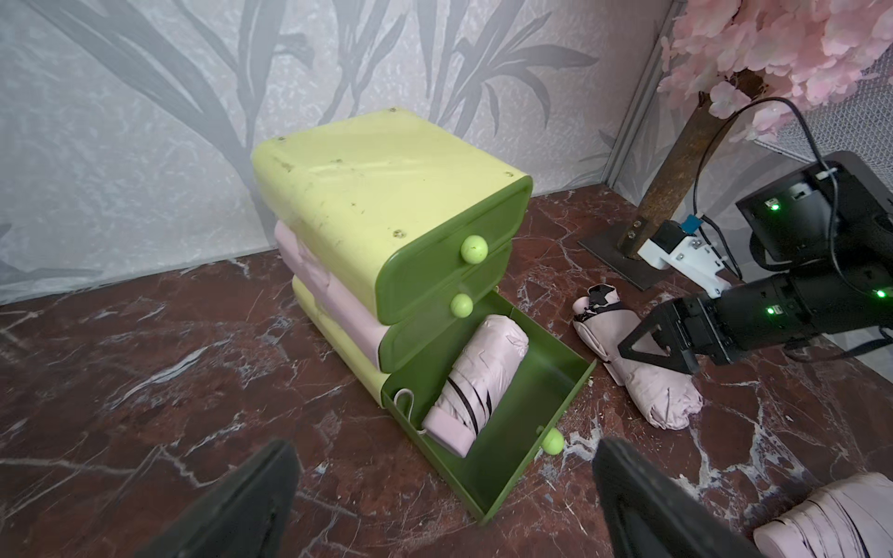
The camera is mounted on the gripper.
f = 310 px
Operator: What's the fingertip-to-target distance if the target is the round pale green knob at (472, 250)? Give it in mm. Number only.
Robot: 187
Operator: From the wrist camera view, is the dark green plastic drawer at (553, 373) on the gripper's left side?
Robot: no
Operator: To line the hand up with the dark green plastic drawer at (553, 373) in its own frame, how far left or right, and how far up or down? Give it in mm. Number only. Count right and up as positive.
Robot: 138, -191
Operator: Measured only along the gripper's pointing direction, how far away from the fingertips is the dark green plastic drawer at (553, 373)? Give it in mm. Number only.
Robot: 238
